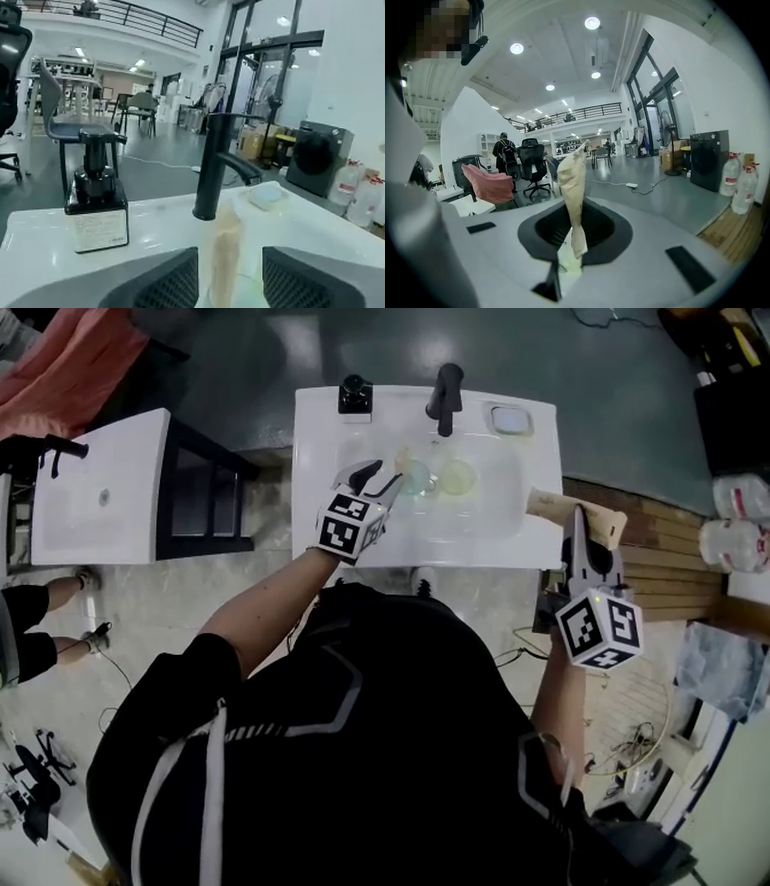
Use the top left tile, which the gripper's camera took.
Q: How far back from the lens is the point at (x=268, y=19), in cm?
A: 343.3cm
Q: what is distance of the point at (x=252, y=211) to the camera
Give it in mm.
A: 335mm
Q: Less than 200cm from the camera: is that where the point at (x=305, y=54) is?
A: no
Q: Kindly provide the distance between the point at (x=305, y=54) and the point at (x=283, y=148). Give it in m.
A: 2.076m
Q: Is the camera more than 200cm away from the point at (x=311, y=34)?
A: yes
